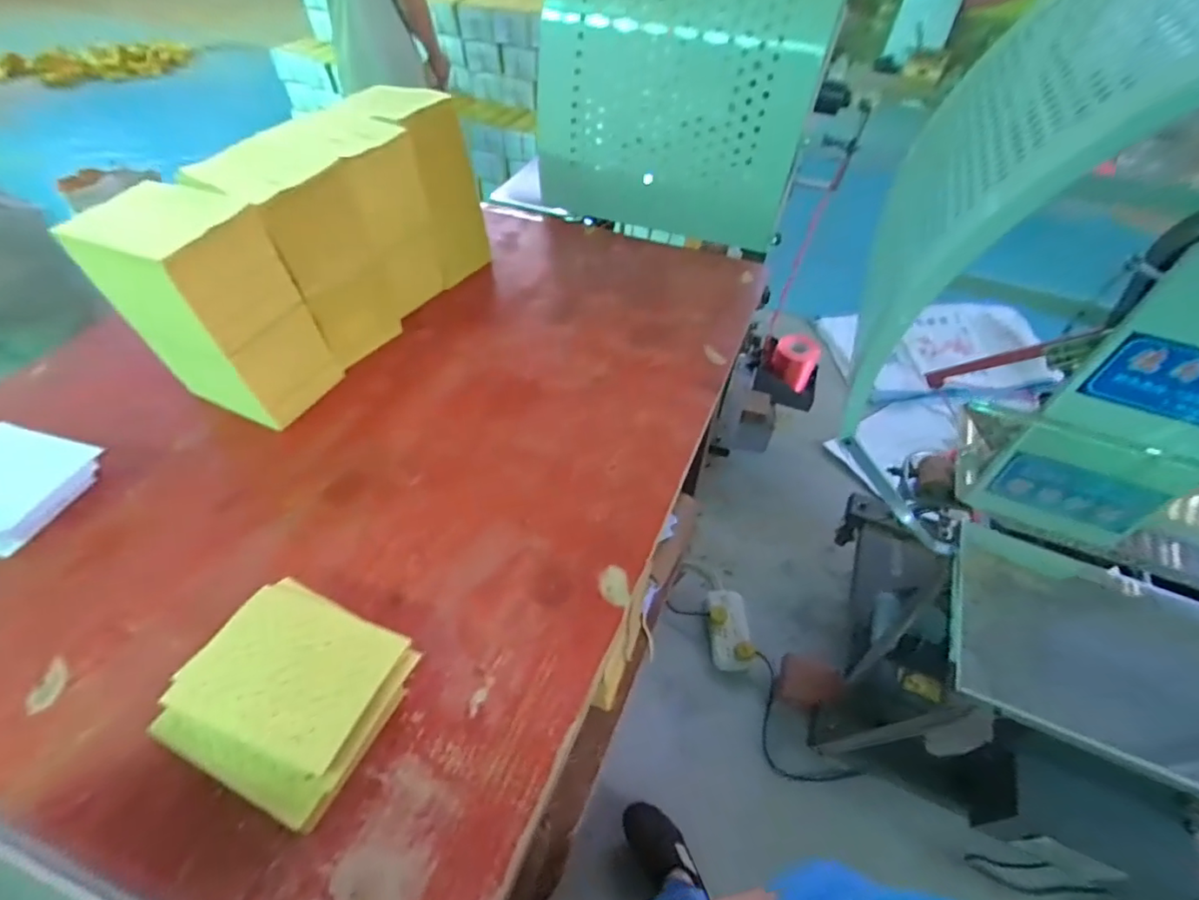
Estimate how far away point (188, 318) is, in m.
0.59
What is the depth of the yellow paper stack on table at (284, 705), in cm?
47.2
